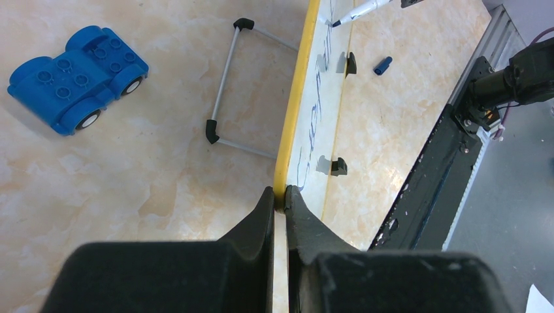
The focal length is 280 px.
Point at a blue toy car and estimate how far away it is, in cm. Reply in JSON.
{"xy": [66, 87], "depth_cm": 21.5}
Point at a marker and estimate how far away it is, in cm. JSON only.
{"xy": [355, 14], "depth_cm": 21.6}
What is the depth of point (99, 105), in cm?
23.8
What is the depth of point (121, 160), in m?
0.260
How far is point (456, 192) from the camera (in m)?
0.488
